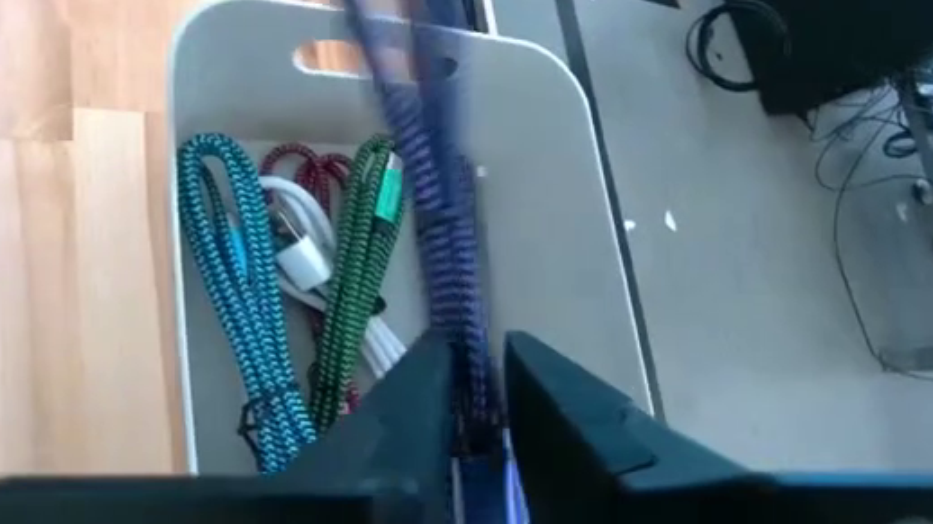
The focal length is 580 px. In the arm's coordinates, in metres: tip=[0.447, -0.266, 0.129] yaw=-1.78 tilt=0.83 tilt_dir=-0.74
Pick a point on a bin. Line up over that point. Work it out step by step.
Bin: at (595, 195)
Where the gripper would land: (302, 396)
Error right in the image ≈ 0.078 m
Error up in the image ≈ 0.066 m
Image right, in the arm's axes = (cos(yaw), sin(yaw)) = (cos(-1.78), sin(-1.78)) = (-0.208, -0.978)
Image up, in the arm's axes = (-sin(yaw), cos(yaw)) = (0.978, -0.208)
Move = error right × image right + error up × image up = 0.078 × (-0.208, -0.978) + 0.066 × (0.978, -0.208) = (0.048, -0.090) m
New position = tip + move = (0.447, -0.266) + (0.048, -0.090) = (0.495, -0.356) m
Distance to move = √(0.048² + (-0.090)²) = 0.102 m
Lined up already (within 0.02 m)? 0.102 ≥ 0.02, so no
